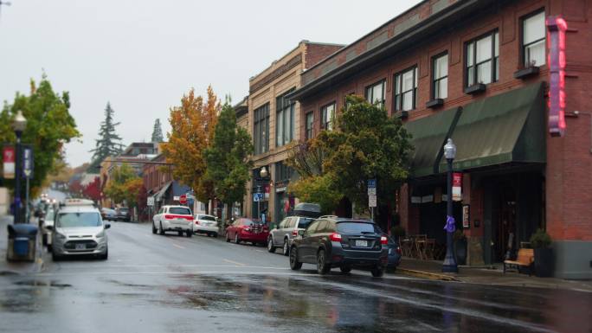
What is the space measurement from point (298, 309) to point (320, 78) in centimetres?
3042

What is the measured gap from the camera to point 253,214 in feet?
200

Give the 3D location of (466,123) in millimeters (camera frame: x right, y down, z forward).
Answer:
(6199, -1577, 28172)

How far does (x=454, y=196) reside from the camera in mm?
24953

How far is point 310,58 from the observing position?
4975cm

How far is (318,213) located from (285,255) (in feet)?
19.8

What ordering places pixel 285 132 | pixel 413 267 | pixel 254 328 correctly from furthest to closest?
pixel 285 132, pixel 413 267, pixel 254 328

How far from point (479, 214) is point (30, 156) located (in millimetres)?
17109

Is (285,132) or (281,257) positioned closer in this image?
(281,257)

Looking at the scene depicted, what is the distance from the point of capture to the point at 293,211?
4334cm

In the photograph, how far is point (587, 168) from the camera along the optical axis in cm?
2361

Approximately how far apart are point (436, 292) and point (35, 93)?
3790 cm

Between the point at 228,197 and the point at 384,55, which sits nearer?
the point at 384,55

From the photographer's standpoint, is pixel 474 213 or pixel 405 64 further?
pixel 405 64

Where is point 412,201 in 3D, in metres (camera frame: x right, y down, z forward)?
(5.08, 1.51, 33.75)

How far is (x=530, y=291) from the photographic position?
18.8m

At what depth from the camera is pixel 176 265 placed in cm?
2412

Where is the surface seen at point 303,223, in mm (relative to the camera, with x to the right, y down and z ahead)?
(316, 2457, 33250)

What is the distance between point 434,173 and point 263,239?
49.8 ft

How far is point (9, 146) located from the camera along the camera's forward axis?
84.3ft

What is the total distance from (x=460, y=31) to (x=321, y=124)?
16202 millimetres

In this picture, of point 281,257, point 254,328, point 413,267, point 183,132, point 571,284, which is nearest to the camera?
point 254,328

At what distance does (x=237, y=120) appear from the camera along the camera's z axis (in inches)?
2670
